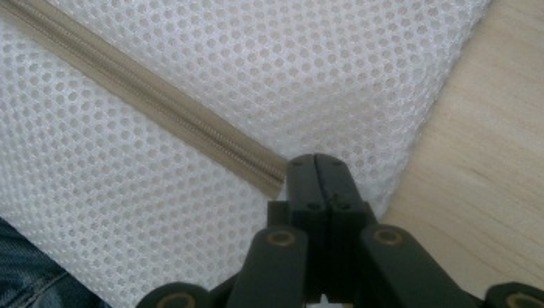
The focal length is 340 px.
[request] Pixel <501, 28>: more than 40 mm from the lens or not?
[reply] Yes.
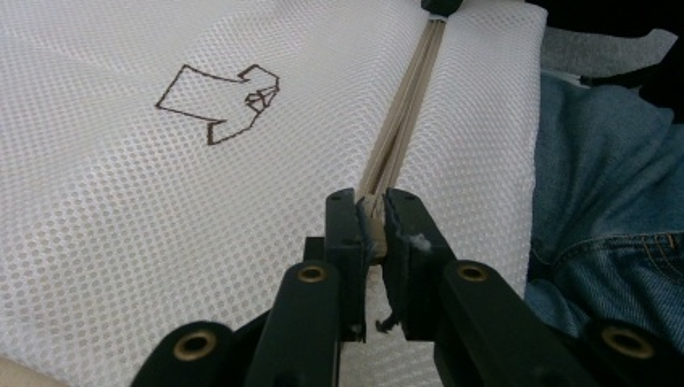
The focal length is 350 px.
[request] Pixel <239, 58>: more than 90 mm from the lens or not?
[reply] Yes.
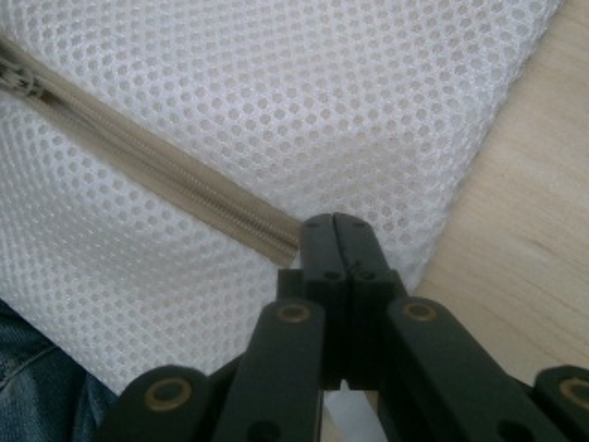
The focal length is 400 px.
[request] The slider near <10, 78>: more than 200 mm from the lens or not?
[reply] No.
